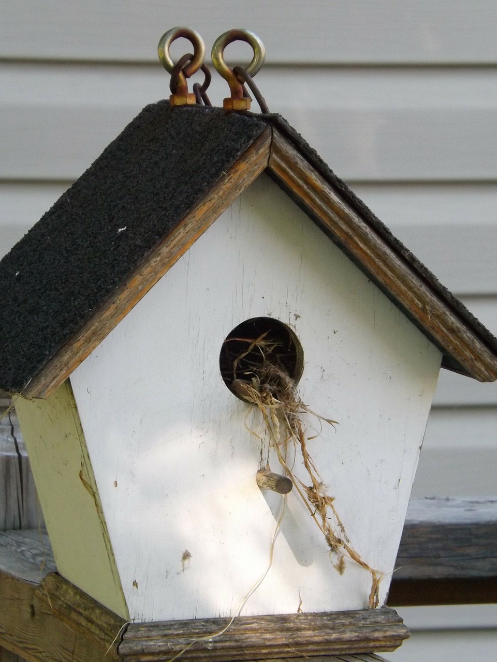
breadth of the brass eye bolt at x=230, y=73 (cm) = 2.3
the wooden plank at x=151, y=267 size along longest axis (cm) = 16.0
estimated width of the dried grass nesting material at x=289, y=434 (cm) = 3.4
